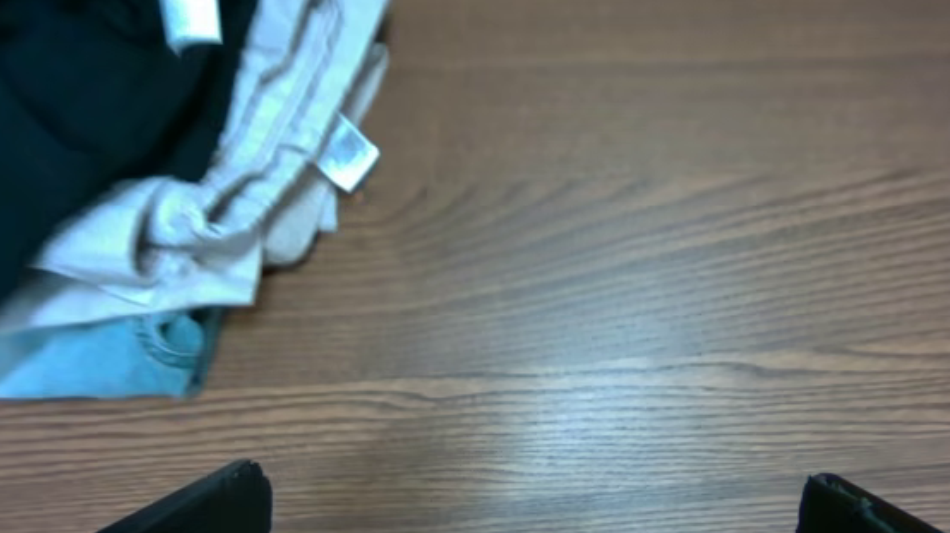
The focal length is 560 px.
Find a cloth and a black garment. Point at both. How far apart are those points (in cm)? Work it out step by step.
Cloth: at (143, 355), depth ≈ 26.9 cm
Black garment: at (108, 107), depth ≈ 25.0 cm
Offset across the image ≈ 11.5 cm
Depth offset = 26.9 − 25.0 = 1.9 cm
Distance = √(offset across the image² + depth offset²) = √(11.5² + 1.9²) = 11.7 cm
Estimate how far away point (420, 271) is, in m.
0.34
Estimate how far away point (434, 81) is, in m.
0.38
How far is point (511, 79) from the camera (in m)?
0.38
